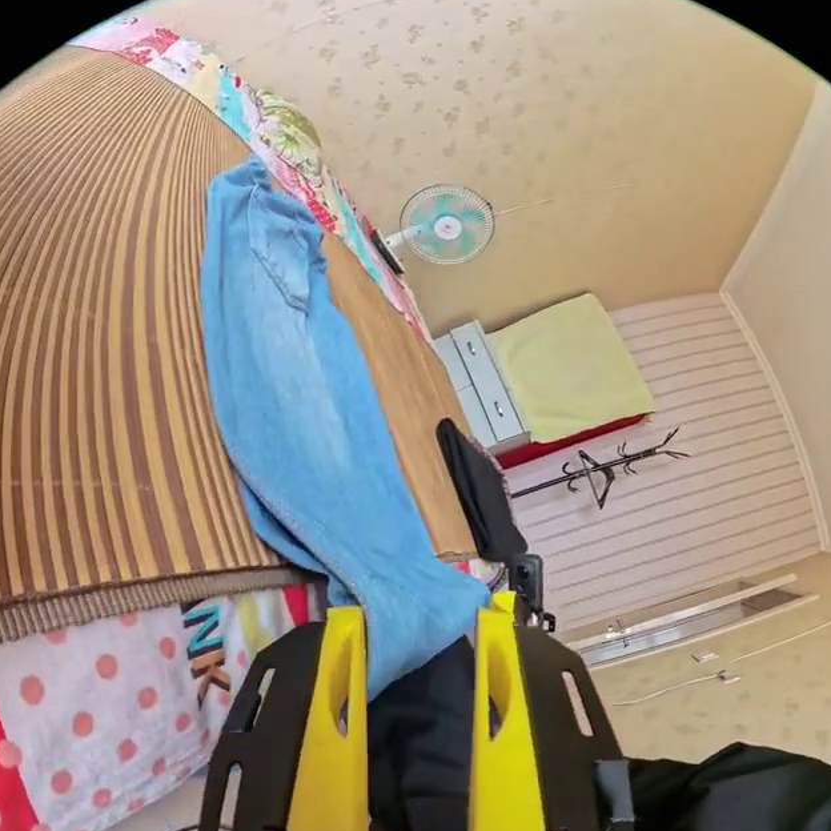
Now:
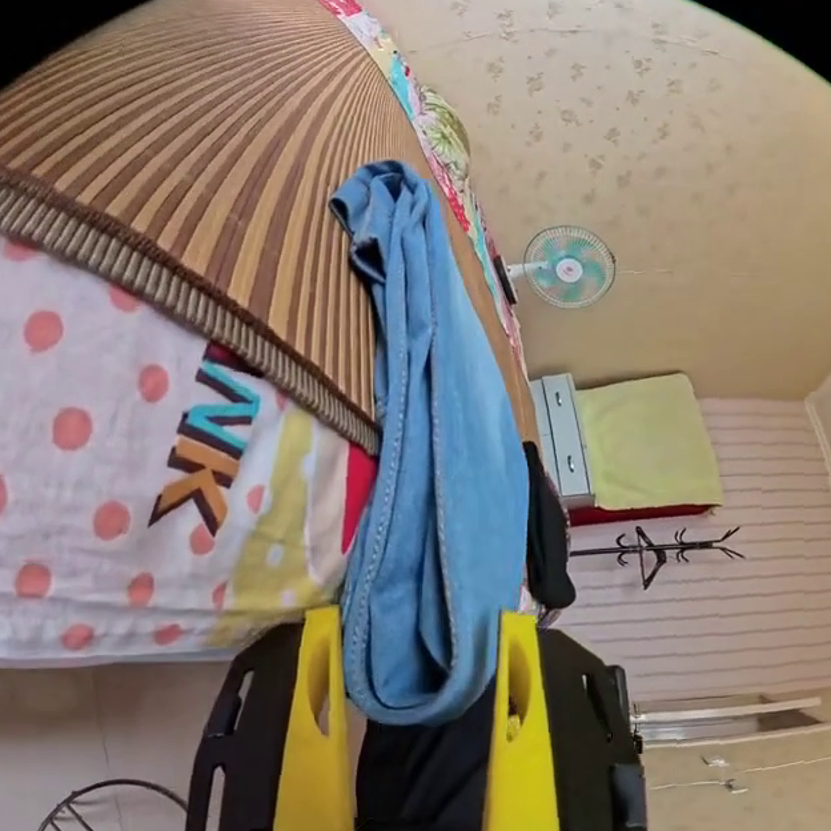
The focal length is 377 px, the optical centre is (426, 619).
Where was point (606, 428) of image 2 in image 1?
[525, 363]
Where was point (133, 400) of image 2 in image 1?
[164, 662]
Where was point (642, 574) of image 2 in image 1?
[595, 495]
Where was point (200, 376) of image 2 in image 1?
[185, 624]
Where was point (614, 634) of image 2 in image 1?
[581, 558]
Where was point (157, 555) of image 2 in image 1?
[208, 719]
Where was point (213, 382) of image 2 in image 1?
[192, 621]
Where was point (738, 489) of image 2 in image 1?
[668, 391]
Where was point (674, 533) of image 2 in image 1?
[616, 448]
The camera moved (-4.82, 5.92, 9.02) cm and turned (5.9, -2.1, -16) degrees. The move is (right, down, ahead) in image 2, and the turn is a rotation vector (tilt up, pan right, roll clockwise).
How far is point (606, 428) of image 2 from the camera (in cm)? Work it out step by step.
In image 1: (525, 363)
Lens distortion: too large to triangulate
Depth: about 213.6 cm
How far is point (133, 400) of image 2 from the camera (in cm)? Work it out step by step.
In image 1: (164, 662)
Lens distortion: too large to triangulate
Depth: about 7.0 cm
